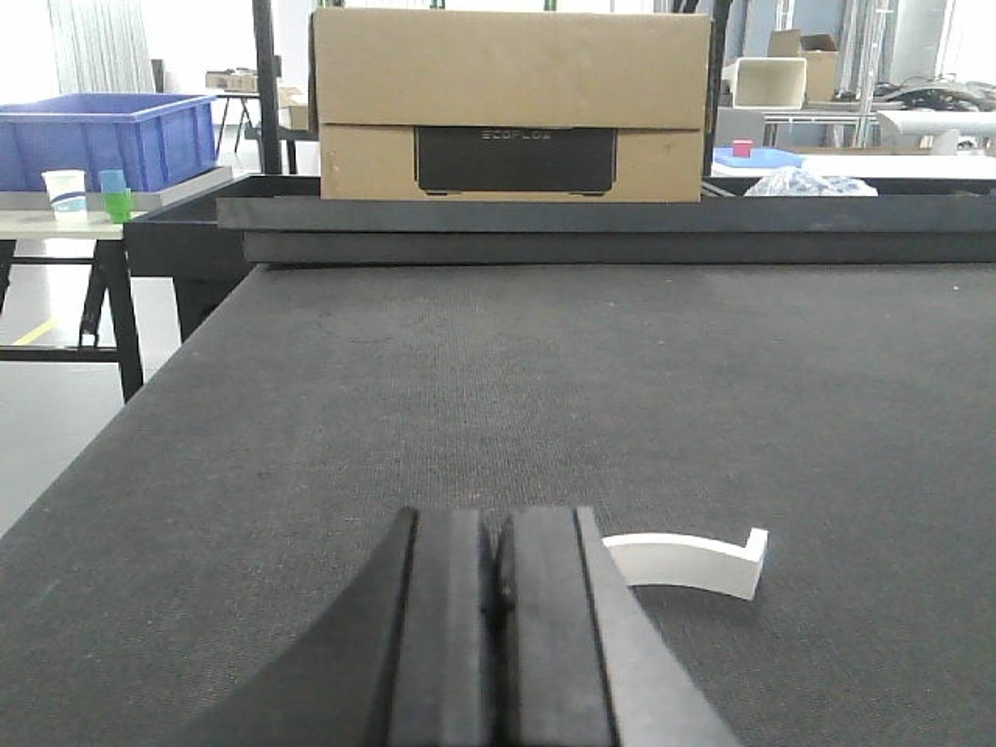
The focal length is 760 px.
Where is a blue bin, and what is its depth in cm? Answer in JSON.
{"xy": [157, 136], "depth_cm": 150.1}
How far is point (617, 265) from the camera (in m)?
0.942
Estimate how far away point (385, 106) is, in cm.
89.3
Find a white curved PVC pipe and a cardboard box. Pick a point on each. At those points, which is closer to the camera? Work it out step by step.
White curved PVC pipe: pixel (648, 559), depth ≈ 35.8 cm
Cardboard box: pixel (589, 101), depth ≈ 90.5 cm
Compare the depths: 35.8 < 90.5
Answer: white curved PVC pipe
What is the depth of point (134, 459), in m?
0.479
